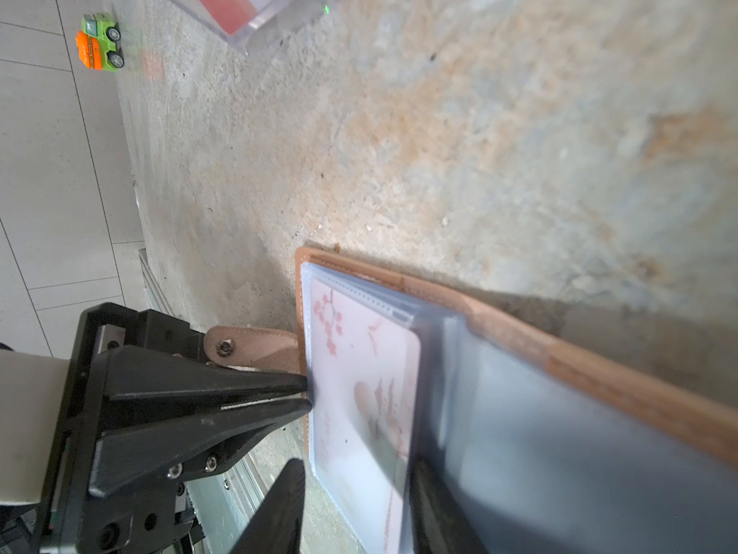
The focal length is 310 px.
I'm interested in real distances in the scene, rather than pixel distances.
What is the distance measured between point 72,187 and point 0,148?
84 millimetres

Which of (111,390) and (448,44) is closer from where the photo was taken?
(448,44)

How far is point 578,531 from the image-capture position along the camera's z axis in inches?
2.58

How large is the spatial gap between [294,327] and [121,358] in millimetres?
73

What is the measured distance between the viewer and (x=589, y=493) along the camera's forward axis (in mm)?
63

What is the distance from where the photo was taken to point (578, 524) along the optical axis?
0.065m

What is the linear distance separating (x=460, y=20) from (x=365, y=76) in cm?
3.0

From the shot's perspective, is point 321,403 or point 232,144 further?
point 232,144

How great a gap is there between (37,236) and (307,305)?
0.612 meters

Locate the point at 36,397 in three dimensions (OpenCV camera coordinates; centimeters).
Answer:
(-12.6, 4.2, 10.9)

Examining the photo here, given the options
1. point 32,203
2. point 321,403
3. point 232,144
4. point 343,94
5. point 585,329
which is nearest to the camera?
point 585,329

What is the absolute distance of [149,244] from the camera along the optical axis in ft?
1.544

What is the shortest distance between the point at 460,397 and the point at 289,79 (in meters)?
0.118

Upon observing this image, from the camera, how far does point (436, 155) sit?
7.9cm

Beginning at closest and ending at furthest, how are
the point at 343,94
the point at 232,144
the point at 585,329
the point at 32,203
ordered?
the point at 585,329 < the point at 343,94 < the point at 232,144 < the point at 32,203

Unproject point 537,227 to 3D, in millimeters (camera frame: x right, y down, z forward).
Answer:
(33, -9, 64)

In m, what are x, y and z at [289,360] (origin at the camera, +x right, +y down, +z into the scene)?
(-0.042, 0.041, 0.157)

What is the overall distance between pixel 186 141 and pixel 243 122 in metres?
0.108

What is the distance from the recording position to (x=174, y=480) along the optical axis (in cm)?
13.6

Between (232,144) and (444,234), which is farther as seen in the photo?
(232,144)

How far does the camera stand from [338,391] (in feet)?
0.378

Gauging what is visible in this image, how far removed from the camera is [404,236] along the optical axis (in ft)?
0.297

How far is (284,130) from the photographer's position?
0.128 meters
